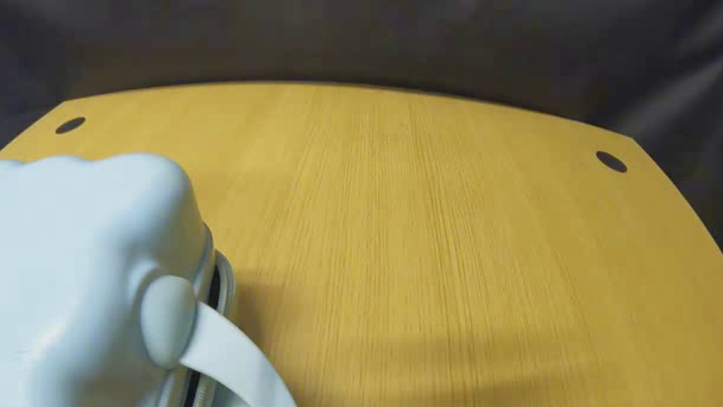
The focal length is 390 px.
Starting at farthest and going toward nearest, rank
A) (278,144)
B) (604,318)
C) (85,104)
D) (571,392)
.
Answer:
1. (85,104)
2. (278,144)
3. (604,318)
4. (571,392)

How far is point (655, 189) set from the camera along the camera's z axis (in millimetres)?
475

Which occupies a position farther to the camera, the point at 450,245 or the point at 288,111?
the point at 288,111

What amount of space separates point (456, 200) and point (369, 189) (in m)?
0.088

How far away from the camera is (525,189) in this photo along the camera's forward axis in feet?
1.347

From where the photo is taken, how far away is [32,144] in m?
0.458

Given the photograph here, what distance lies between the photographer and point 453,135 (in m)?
0.491

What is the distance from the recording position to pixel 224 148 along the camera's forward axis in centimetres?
42.7

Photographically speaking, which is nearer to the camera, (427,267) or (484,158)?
(427,267)

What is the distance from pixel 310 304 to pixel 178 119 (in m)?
0.383

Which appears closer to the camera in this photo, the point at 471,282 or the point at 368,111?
the point at 471,282

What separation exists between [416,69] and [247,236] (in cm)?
40.1

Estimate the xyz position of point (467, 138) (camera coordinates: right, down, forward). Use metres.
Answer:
(0.139, -0.102, 0.486)

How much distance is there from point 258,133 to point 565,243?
375mm

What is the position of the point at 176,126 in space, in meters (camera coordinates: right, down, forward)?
(-0.245, -0.130, 0.469)

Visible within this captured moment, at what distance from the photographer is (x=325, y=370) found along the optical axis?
22.3 cm

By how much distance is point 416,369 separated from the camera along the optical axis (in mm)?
230

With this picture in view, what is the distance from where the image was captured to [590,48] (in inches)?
19.10

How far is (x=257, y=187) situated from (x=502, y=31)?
0.433m

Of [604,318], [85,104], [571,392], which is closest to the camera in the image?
[571,392]

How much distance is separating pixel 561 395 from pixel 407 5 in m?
0.543

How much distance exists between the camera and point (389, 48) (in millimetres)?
527

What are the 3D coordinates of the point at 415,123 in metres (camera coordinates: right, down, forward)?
(0.073, -0.126, 0.505)
